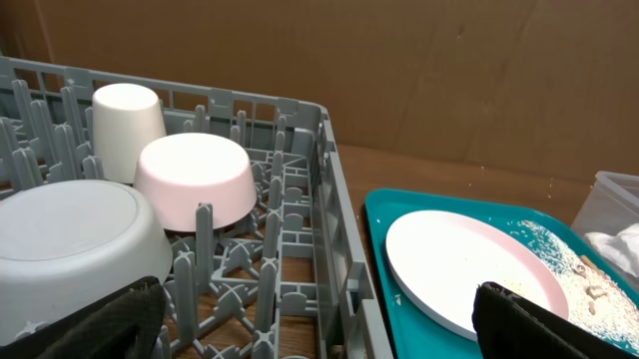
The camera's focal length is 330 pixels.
Straight-line range from the fingertips to the bowl at (x=194, y=173): 21.8 cm.
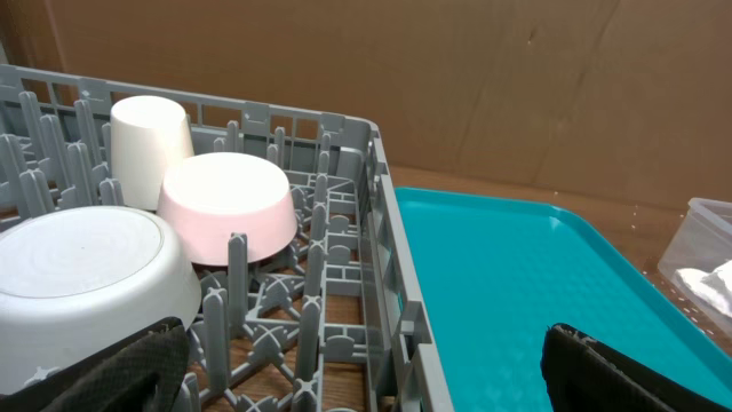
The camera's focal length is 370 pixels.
Straight-line range from the fingertips to the bowl at (x=224, y=190): 22.7 cm.
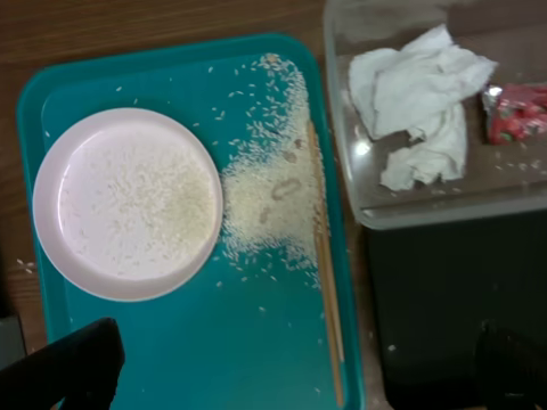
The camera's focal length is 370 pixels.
Straight-line range from the fingertips to the red wrapper at (x=531, y=109): 35.5 cm.
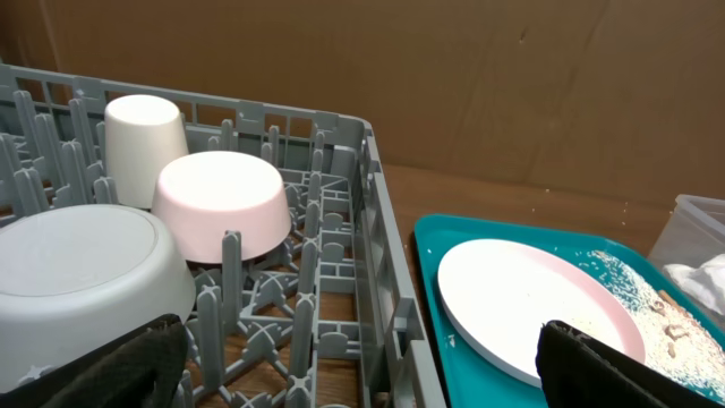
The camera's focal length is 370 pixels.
Straight-line range from the fingertips to the white cup at (x=144, y=126): 28.9 cm.
